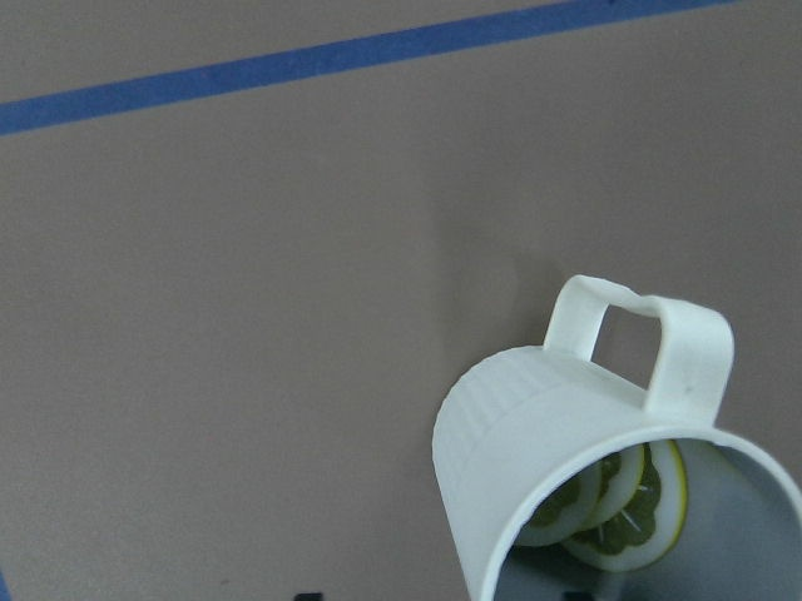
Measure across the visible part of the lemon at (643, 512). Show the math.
True span ≈ 4.4 cm
Endpoints: (597, 567), (683, 466)
Apparent span = √((683 − 597)² + (567 − 466)²) = 133 px
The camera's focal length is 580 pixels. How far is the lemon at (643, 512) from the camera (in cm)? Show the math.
Depth = focal length × true span / apparent span = 580 × 4.4 / 133 = 19.2 cm
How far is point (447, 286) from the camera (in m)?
0.217
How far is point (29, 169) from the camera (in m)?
0.197
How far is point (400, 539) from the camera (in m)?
0.231
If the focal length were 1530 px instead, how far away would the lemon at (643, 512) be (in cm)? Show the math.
Depth = focal length × true span / apparent span = 1530 × 4.4 / 133 = 50.6 cm
